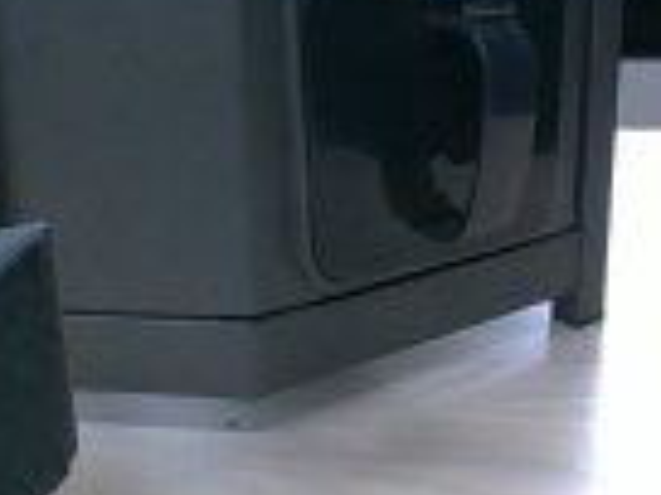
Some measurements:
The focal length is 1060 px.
depth check: the surface at <619, 376> vs the surface at <250, 220>, which is farther surface at <619, 376>
Depth of the surface at <347, 65> from the viewer, in centimetres? No need to be exact. Digits only. 19
What's the depth to the surface at <541, 55>, in centimetres? No need to be exact. Digits only. 21
The surface at <2, 50> or the surface at <357, 410>, which one's closer? surface at <2, 50>
Camera distance of the surface at <172, 288>, in centimetres? No need to be exact. Digits only. 20
